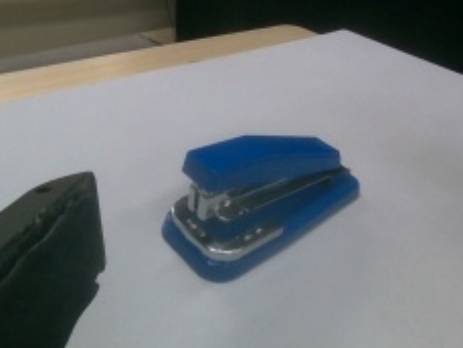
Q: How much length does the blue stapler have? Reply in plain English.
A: Maybe 11.4 centimeters.
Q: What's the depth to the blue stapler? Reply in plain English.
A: It's about 25.5 centimeters away.
